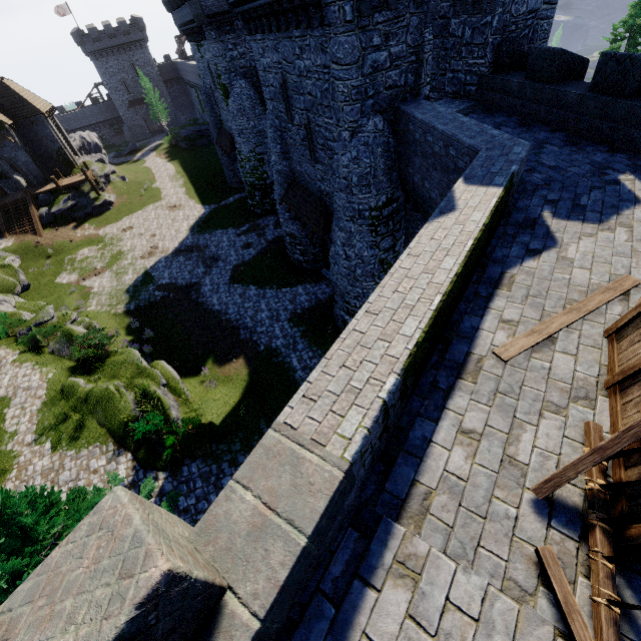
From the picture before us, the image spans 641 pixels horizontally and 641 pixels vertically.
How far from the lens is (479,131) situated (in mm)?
8664

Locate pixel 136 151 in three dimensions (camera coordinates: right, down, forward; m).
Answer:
(-33.03, -30.33, 57.59)

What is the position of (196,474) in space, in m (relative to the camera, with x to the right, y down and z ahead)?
(-5.00, 6.21, 12.95)

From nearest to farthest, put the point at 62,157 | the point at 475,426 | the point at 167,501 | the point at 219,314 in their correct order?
the point at 475,426 < the point at 167,501 < the point at 219,314 < the point at 62,157

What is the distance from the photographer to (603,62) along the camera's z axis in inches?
344

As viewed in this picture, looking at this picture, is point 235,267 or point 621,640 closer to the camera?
point 621,640

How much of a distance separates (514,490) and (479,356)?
1922mm

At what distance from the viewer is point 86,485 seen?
12.4m

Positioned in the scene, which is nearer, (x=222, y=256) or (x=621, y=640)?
(x=621, y=640)

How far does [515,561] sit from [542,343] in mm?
3047

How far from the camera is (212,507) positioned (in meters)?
3.04

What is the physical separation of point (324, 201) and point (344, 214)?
265 cm

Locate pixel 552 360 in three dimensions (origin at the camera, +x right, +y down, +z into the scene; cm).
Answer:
(339, 58, 468)

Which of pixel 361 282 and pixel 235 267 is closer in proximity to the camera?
pixel 361 282

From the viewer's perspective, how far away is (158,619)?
1962 millimetres

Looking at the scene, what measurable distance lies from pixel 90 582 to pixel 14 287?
34174mm

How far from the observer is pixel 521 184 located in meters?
8.34

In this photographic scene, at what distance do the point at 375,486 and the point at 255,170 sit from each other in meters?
30.4

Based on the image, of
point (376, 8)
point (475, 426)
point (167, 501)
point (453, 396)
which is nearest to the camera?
point (475, 426)

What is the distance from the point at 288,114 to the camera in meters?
15.9

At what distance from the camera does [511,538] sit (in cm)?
332

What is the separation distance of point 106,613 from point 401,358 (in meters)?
3.26

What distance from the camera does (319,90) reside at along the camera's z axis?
40.9ft
